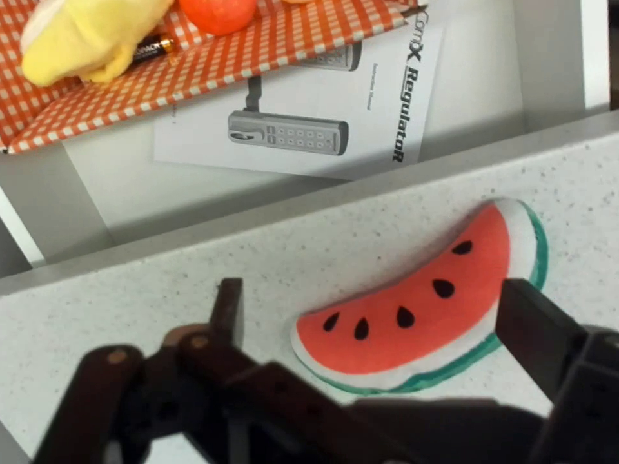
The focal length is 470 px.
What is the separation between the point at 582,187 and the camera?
0.23 meters

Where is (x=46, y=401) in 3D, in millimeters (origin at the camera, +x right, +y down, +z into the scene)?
(-174, 112, 302)

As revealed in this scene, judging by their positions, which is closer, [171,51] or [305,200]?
[305,200]

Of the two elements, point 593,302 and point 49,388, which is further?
point 49,388

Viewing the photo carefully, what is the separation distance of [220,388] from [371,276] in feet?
0.55

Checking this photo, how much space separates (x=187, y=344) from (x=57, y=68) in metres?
0.25

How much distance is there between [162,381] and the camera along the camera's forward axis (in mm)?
109

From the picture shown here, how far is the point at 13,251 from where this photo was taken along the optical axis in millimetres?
451

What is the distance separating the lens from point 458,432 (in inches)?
3.55

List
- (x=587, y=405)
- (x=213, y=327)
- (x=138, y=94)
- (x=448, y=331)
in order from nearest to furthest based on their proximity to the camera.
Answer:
(x=587, y=405) < (x=213, y=327) < (x=448, y=331) < (x=138, y=94)

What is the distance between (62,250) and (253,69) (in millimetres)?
213

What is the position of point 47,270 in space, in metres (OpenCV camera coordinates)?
(-0.163, 0.024, 0.284)

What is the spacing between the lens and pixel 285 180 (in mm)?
390

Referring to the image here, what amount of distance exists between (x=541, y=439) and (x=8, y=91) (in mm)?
341

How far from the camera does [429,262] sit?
23.8 centimetres

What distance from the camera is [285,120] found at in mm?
371

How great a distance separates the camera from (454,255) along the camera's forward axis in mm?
222

